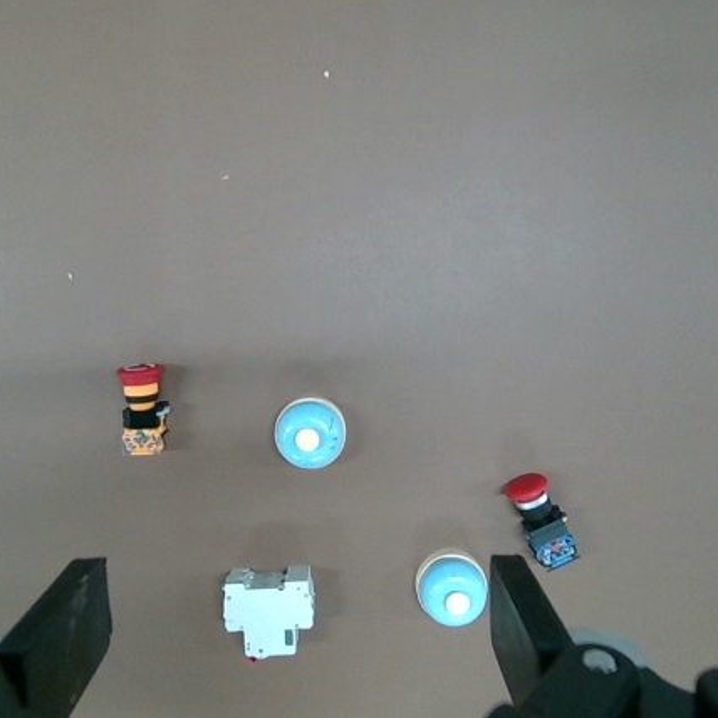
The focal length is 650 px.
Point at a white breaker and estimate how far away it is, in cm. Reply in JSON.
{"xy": [267, 611], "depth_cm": 56.4}
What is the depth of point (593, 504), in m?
0.591
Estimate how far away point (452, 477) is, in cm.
59.2
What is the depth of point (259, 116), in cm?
57.7
